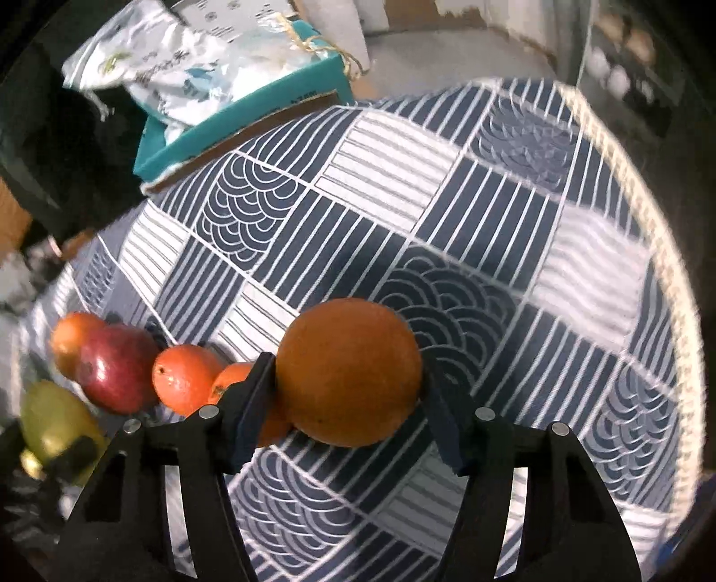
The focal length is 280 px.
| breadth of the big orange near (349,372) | 5.6 centimetres |
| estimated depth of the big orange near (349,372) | 8.8 centimetres |
